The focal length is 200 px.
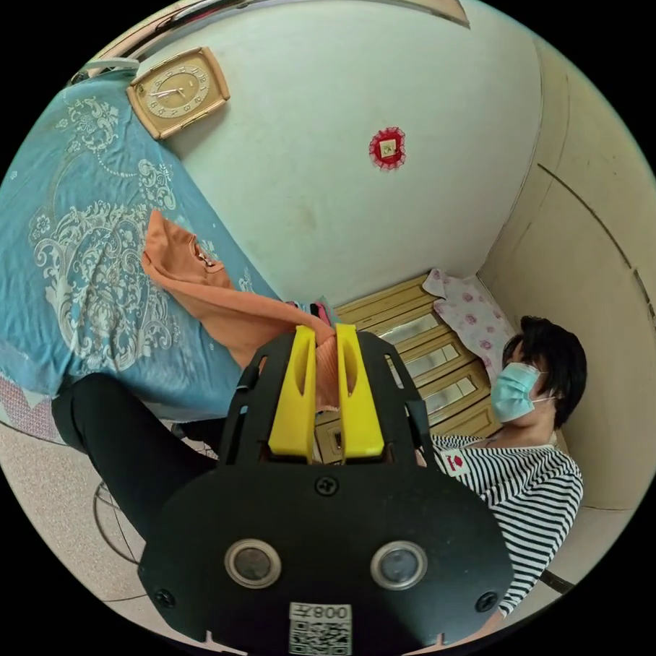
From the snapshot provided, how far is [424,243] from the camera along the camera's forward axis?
2.23m

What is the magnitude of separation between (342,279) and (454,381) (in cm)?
184.8

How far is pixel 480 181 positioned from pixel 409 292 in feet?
5.66

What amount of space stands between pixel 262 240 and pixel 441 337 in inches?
91.65

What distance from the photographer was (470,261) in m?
2.91

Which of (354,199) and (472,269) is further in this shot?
(472,269)

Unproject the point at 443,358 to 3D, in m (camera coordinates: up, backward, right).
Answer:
(-0.375, -2.272, 1.449)

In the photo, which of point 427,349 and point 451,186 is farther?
point 427,349

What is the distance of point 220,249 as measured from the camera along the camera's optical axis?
3.783ft

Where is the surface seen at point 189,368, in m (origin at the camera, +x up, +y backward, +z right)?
(-0.135, -0.592, -0.476)

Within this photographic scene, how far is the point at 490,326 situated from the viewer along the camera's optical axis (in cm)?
216.4

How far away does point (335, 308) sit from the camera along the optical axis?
284.2 centimetres

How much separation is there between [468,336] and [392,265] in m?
1.32

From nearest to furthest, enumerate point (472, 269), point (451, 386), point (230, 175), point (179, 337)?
point (179, 337) < point (230, 175) < point (451, 386) < point (472, 269)

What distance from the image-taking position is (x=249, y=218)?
1365 millimetres

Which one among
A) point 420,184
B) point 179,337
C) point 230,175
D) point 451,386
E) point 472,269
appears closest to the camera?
point 179,337

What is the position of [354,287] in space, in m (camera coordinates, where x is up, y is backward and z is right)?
(0.535, -2.604, 0.345)

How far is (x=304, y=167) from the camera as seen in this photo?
116.2cm

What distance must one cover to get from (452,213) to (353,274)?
141.3 centimetres

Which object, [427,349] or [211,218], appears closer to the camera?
[211,218]

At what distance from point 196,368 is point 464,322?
9.196 feet

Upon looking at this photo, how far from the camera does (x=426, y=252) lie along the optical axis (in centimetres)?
239.4

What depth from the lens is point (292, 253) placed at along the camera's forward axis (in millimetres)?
1824
